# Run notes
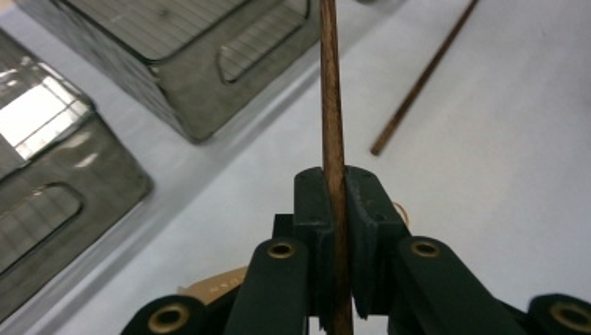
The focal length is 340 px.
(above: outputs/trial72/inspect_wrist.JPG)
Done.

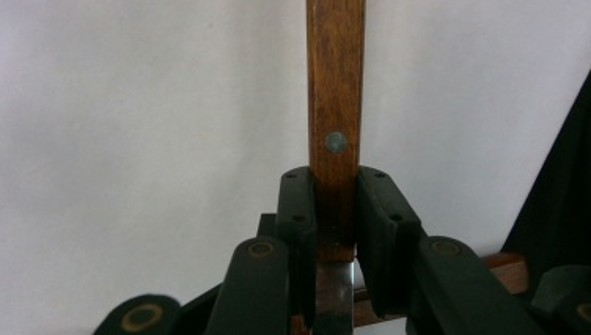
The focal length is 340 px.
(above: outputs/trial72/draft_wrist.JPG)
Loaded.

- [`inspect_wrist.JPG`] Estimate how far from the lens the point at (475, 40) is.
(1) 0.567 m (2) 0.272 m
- (2) 0.272 m
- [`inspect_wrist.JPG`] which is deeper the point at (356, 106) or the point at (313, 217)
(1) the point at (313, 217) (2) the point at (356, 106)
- (2) the point at (356, 106)
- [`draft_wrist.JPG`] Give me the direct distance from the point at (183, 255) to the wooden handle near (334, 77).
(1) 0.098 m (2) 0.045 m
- (1) 0.098 m
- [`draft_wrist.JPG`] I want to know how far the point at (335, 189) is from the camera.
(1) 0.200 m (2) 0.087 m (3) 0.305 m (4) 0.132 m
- (2) 0.087 m
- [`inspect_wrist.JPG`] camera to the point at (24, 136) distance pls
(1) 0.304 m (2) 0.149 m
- (2) 0.149 m
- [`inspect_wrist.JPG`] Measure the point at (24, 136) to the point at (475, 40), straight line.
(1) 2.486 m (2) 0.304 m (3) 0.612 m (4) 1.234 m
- (2) 0.304 m
